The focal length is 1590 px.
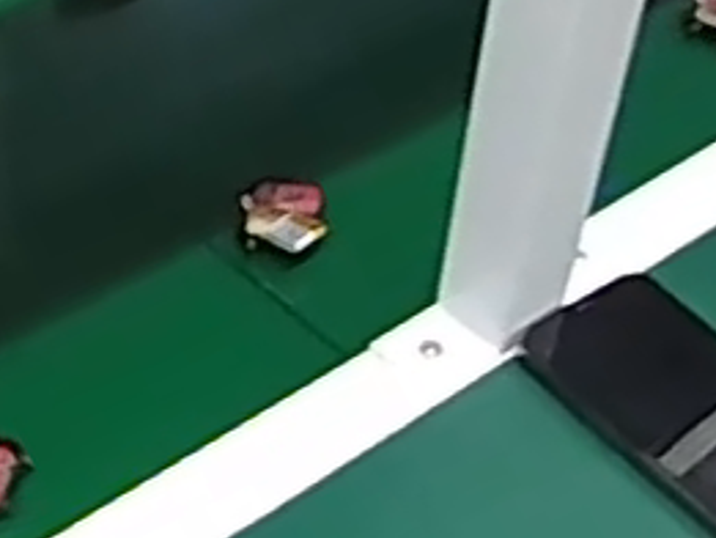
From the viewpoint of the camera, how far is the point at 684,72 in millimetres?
862

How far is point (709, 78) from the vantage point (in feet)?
2.80

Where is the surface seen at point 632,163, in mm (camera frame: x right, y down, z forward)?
(150, -57, 892)

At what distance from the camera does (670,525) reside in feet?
1.96

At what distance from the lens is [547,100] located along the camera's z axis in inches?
23.51

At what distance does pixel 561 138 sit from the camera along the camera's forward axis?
0.61 meters

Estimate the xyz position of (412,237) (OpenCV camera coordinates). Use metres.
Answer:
(0.026, -0.014, 0.758)

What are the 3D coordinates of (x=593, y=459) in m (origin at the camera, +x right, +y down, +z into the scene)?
(0.092, 0.075, 0.624)

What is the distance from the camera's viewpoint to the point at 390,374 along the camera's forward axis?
647mm

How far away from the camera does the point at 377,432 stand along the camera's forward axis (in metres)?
0.62

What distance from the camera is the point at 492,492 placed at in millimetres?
608

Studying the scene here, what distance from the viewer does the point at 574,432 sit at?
63.4 cm

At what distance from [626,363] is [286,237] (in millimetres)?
154

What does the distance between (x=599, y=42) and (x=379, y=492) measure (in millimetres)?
183
